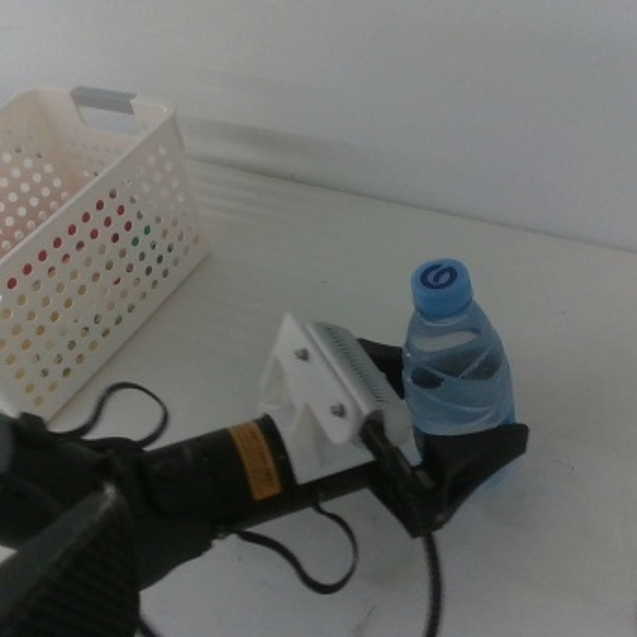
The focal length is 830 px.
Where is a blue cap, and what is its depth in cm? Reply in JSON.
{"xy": [441, 284], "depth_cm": 44.2}
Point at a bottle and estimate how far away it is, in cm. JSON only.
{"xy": [458, 382], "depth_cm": 46.1}
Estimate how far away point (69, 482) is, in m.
0.376
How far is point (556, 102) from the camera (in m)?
0.610
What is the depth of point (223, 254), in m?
0.767
